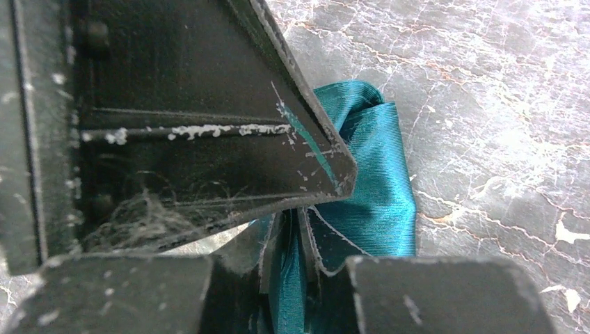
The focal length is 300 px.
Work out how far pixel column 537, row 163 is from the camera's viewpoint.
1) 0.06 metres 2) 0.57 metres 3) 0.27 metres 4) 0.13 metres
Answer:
4
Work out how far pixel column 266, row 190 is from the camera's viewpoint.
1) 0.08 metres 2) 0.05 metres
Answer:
1
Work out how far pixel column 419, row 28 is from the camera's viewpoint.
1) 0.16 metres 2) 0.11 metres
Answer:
1
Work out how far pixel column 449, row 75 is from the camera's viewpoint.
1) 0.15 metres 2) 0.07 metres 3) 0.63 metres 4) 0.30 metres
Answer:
1
